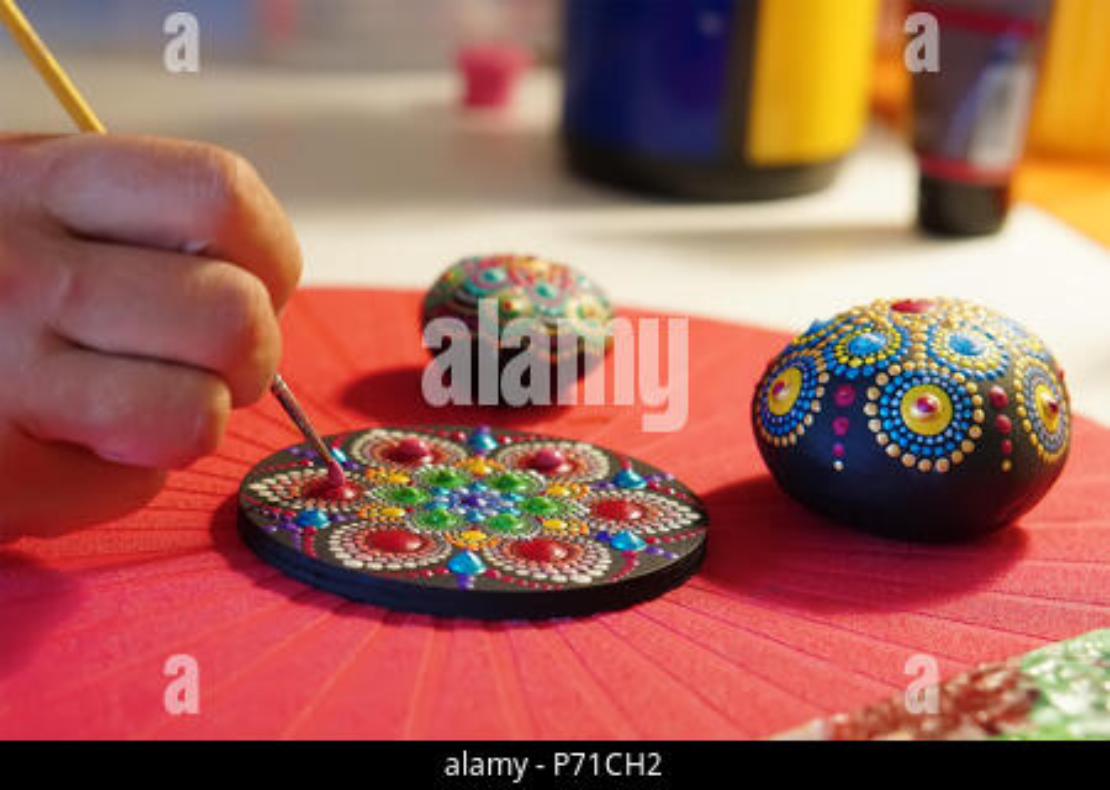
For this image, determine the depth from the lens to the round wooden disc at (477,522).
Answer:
The round wooden disc at (477,522) is at a depth of 0.467 metres.
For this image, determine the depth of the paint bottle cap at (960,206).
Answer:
The paint bottle cap at (960,206) is at a depth of 0.774 metres.
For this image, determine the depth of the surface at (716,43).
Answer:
The surface at (716,43) is at a depth of 0.791 metres.
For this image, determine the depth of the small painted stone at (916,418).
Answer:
The small painted stone at (916,418) is at a depth of 0.467 metres.
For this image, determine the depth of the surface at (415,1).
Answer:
The surface at (415,1) is at a depth of 1.066 metres.
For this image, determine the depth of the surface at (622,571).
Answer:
The surface at (622,571) is at a depth of 0.453 metres.
